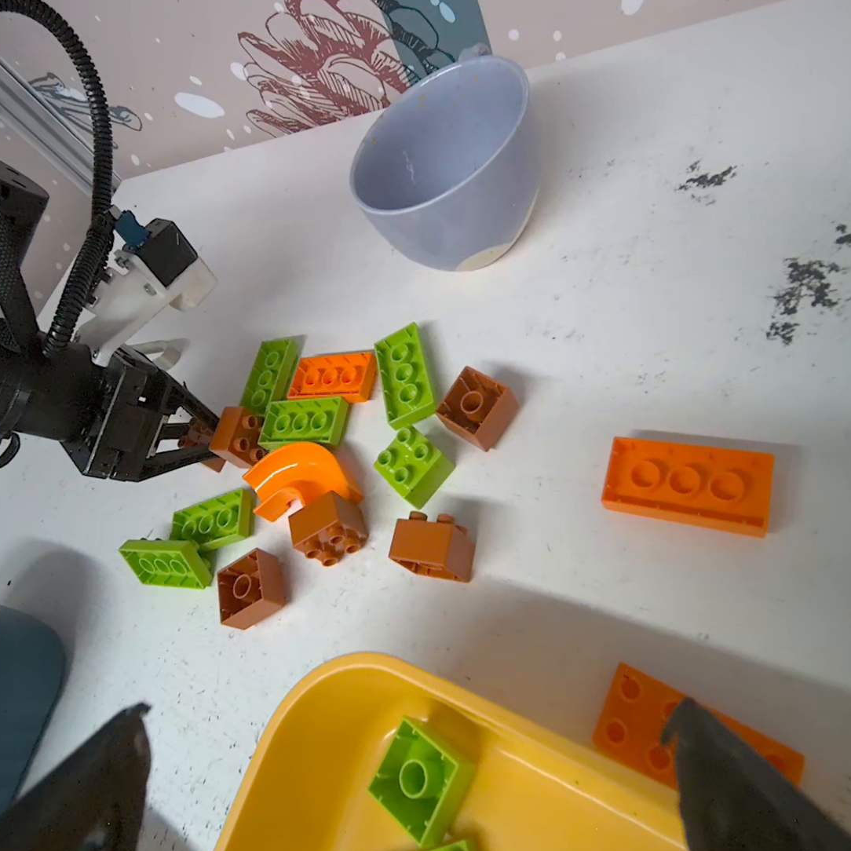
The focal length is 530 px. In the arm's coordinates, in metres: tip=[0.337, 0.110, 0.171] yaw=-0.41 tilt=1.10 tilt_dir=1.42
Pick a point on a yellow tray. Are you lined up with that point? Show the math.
Yellow tray: at (314, 703)
Where the gripper would land if lowered vertically: (544, 758)
Error right in the picture ≈ -0.095 m
Error up in the picture ≈ 0.022 m
Picture right, in the arm's axes = (cos(yaw), sin(yaw)) = (cos(-0.41), sin(-0.41)) = (0.917, -0.399)
Picture up, in the arm's axes = (-sin(yaw), cos(yaw)) = (0.399, 0.917)
Move = error right · picture right + error up · picture up = -0.095 · (0.917, -0.399) + 0.022 · (0.399, 0.917) = (-0.078, 0.058) m
Target = tip + move = (0.337, 0.110) + (-0.078, 0.058) = (0.259, 0.168) m
Distance to move = √((-0.078)² + 0.058²) = 0.097 m
Lined up (within 0.02 m)? 0.097 ≥ 0.02, so no
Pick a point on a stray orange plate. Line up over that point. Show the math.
Stray orange plate: at (632, 727)
Where the gripper would land if lowered vertically: (544, 758)
Error right in the picture ≈ 0.021 m
Error up in the picture ≈ 0.011 m
Picture right, in the arm's axes = (cos(yaw), sin(yaw)) = (cos(-0.41), sin(-0.41)) = (0.917, -0.399)
Picture up, in the arm's axes = (-sin(yaw), cos(yaw)) = (0.399, 0.917)
Move = error right · picture right + error up · picture up = 0.021 · (0.917, -0.399) + 0.011 · (0.399, 0.917) = (0.024, 0.002) m
Target = tip + move = (0.337, 0.110) + (0.024, 0.002) = (0.361, 0.112) m
Distance to move = √(0.024² + 0.002²) = 0.024 m
Lined up before the move (within 0.02 m)? 0.024 ≥ 0.02, so no
